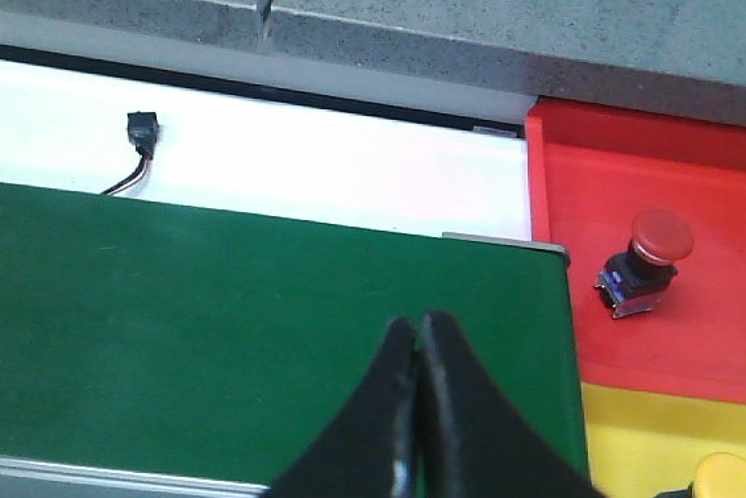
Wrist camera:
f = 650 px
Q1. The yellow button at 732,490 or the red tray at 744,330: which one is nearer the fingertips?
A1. The yellow button is the closer one.

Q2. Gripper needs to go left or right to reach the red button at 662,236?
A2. I'm going with right.

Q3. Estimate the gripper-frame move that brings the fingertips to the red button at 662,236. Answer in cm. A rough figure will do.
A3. The TCP reaches the red button at 662,236 after a tool-frame translation of 14 cm to the right, 10 cm down and 27 cm forward.

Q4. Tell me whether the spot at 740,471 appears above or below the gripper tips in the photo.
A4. In the photo, the spot at 740,471 is below the gripper tips.

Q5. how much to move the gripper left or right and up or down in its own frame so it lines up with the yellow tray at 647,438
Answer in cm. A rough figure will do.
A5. Move the gripper 13 cm to the right and 20 cm down.

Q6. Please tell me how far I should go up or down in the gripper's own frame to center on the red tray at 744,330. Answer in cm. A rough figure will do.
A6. The TCP, moving up or down in the end effector's frame to center on the red tray at 744,330, needs to go 18 cm down.

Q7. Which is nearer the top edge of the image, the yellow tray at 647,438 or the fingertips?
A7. The fingertips are closer to the top edge than the yellow tray at 647,438.

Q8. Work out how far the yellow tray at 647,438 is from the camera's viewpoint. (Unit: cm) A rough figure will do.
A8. 39 cm or so.

